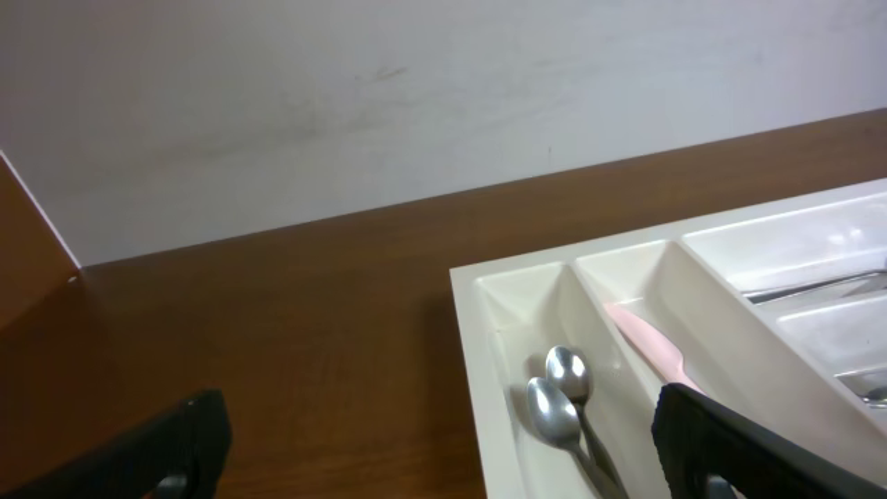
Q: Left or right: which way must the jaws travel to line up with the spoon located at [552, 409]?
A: Right
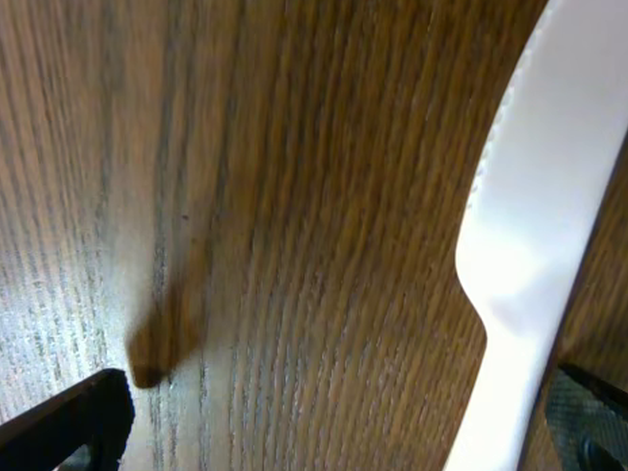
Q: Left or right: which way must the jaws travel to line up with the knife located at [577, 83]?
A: Right
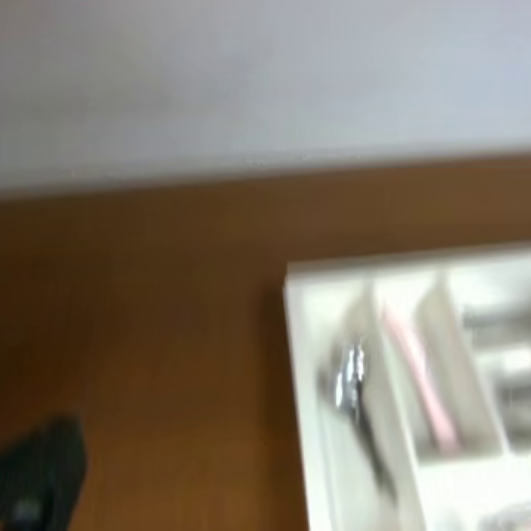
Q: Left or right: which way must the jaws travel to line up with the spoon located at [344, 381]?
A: Right
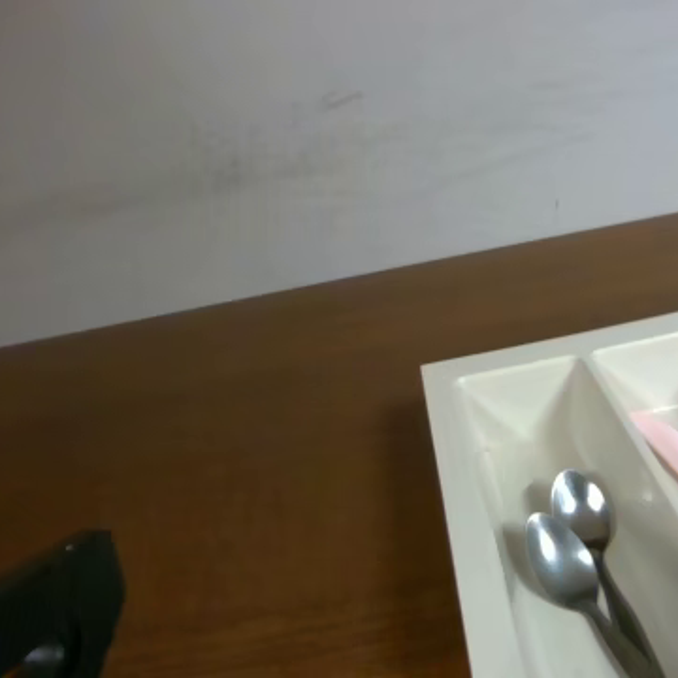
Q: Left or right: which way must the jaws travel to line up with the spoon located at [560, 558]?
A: Right
